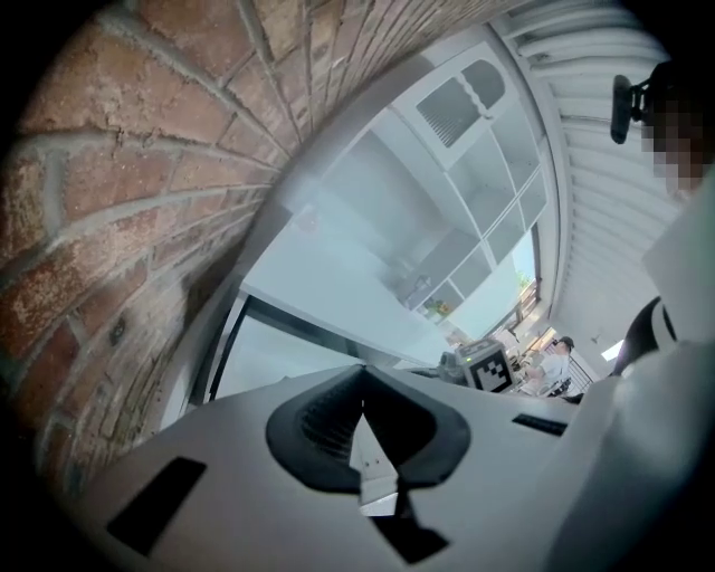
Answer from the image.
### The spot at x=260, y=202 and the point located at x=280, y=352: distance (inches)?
~21.4in

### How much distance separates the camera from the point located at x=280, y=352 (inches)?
About 14.7in.

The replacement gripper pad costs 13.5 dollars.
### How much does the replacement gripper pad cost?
It costs 13.5 dollars.

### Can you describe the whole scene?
A dark, soft-looking gripper on a pale mount points toward a white unit with open shelves, with a red brick wall on the left. On the right, a person with a blurred face is close to the camera under a white ridged ceiling. Farther back, someone in a white top and dark cap can be seen near a cube with a black and white marker pattern.

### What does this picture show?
It is a tilted fisheye view from a gripper in a room with a brick wall, a white shelving unit and a few people.

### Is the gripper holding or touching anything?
No, the gripper doesn't appear to be holding anything.

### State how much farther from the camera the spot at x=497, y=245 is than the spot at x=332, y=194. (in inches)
Something like 5.2in.

